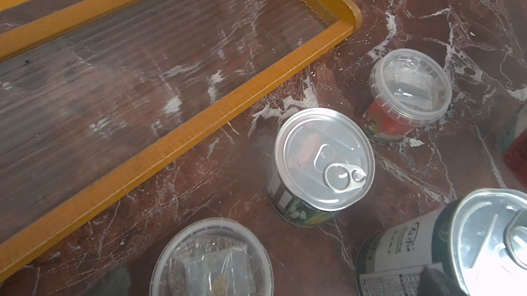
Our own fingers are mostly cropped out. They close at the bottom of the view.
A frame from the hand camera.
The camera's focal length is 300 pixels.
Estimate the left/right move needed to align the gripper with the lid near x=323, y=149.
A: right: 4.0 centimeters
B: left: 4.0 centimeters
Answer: A
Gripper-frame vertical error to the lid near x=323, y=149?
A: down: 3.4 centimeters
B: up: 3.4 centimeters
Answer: A
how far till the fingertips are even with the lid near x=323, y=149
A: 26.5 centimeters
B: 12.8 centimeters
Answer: B
